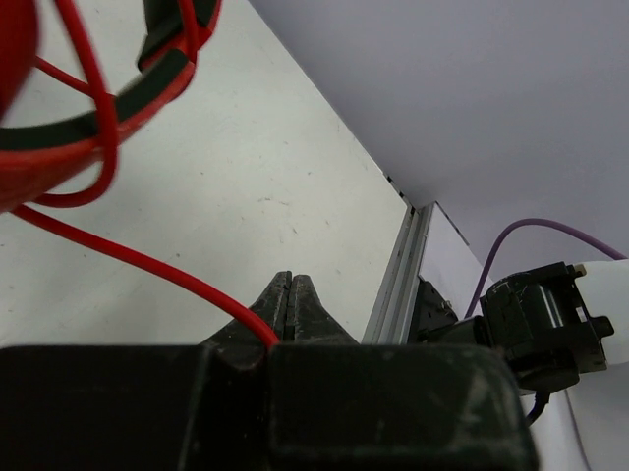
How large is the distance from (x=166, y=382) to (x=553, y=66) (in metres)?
0.569

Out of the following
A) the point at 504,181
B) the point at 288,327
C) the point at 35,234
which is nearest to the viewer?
the point at 288,327

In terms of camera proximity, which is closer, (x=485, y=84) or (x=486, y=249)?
(x=485, y=84)

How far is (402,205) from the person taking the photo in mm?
519

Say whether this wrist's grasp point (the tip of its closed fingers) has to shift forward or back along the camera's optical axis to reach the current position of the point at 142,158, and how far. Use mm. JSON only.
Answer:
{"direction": "forward", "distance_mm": 100}

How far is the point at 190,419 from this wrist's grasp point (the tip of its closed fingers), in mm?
114

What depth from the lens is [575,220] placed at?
54.1cm

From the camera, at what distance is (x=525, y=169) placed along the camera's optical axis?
1.734 feet

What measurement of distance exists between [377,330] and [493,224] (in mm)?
340

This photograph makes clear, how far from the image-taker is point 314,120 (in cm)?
44.8

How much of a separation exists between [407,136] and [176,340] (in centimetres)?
45.4

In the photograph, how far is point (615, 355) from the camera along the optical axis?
0.880ft

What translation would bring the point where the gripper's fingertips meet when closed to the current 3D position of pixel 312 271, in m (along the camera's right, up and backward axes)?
(0.009, -0.010, -0.172)

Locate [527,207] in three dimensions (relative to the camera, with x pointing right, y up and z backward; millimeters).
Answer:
(320, 46, -557)

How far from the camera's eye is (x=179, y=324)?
0.709 ft

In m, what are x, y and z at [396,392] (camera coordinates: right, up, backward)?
(0.007, -0.013, -0.032)

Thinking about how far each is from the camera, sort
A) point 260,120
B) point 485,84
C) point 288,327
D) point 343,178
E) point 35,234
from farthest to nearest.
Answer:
1. point 485,84
2. point 343,178
3. point 260,120
4. point 35,234
5. point 288,327

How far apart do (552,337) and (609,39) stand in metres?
0.369

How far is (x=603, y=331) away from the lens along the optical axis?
264mm

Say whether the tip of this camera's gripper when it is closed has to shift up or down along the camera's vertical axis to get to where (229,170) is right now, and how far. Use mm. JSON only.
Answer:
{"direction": "up", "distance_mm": 71}

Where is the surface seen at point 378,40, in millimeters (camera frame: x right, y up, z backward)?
(94, 261, -503)

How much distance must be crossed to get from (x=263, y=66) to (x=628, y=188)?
0.488m

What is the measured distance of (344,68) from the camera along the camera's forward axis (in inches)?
20.96

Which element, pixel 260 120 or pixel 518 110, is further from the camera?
pixel 518 110

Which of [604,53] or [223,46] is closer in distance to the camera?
[223,46]

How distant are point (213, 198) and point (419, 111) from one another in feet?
1.209

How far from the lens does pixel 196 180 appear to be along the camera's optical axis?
27.5cm
